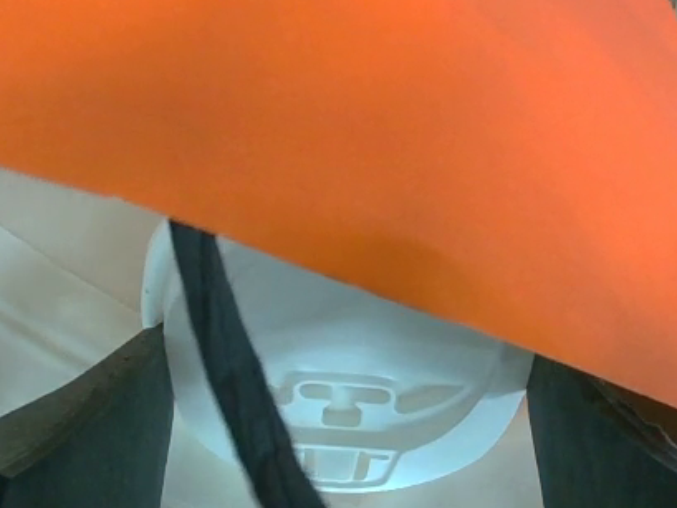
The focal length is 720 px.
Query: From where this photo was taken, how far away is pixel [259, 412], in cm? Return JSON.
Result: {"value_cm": 15.4}
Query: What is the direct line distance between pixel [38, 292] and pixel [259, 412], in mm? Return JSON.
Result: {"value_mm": 177}
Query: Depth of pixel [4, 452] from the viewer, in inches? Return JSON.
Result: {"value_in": 3.3}
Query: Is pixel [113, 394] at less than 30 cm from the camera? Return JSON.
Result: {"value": true}
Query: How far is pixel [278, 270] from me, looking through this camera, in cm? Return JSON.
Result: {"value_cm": 13.6}
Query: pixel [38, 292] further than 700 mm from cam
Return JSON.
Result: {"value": false}
